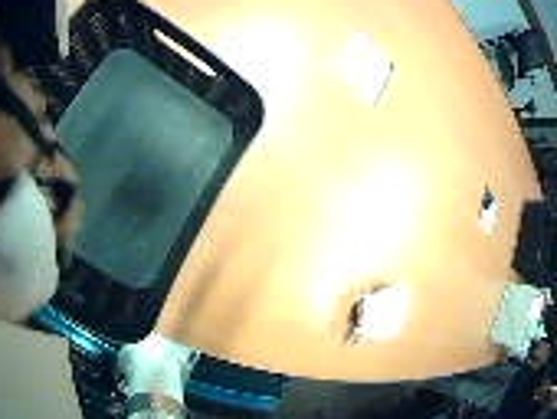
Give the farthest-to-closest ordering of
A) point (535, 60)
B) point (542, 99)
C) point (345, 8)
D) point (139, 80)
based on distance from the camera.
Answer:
1. point (542, 99)
2. point (535, 60)
3. point (345, 8)
4. point (139, 80)

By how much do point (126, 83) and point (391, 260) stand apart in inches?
26.88

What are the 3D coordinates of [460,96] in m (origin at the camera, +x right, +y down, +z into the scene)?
(0.659, -0.390, 0.659)

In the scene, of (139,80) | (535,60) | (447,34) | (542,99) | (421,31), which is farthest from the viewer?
(542,99)

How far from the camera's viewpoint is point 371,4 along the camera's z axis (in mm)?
493

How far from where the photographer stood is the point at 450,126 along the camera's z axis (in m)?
0.64

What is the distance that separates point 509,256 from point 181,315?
144.3 cm

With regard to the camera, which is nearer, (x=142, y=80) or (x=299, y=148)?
(x=142, y=80)

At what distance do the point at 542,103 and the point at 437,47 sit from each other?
249.8 cm

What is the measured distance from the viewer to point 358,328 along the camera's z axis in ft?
1.66

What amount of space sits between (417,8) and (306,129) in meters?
0.68

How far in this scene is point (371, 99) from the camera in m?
0.52

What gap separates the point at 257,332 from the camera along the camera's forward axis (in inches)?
18.77

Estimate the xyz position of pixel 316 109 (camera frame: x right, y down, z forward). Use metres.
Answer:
(0.075, -0.206, 0.470)

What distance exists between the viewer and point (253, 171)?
0.44 m

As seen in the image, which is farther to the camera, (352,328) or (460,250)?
(460,250)

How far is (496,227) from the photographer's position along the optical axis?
82.3 centimetres

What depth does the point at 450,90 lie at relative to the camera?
63.7 centimetres

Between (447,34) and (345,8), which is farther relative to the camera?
(447,34)

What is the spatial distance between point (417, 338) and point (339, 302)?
0.39 metres

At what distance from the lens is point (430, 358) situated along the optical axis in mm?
714

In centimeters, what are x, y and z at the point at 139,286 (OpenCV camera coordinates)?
(-23.7, 13.7, 39.2)

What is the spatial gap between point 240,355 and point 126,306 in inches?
9.77
